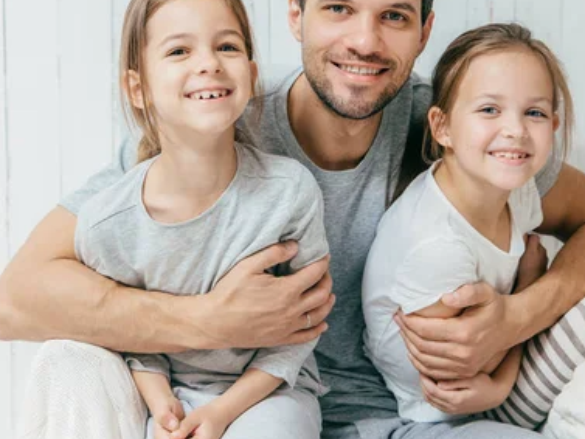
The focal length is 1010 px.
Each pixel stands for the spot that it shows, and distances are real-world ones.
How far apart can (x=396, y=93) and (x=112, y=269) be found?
1.92ft

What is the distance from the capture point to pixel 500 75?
5.39ft

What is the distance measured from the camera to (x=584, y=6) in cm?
219

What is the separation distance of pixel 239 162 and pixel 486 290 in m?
0.45

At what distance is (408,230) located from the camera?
1695 millimetres

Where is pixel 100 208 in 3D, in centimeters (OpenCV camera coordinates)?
(-31, -2, 163)

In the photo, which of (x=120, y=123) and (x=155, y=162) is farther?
(x=120, y=123)

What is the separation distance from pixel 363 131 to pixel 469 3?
52cm

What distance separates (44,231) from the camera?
176 cm

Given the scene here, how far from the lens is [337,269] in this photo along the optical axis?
1.85 metres

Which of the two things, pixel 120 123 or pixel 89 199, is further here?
pixel 120 123

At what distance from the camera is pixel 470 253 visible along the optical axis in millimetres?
1647

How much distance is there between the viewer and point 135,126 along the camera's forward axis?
177 centimetres

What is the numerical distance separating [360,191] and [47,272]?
57 centimetres

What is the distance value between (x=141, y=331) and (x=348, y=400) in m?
0.44

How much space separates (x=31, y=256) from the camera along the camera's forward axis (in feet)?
5.68

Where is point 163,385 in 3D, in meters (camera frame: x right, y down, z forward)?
(-0.21, 0.27, 1.65)

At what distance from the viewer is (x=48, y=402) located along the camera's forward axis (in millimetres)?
1563

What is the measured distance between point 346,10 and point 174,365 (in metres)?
0.68

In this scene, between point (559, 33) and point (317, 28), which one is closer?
point (317, 28)

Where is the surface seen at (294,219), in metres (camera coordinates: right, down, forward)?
(0.00, 0.00, 1.61)
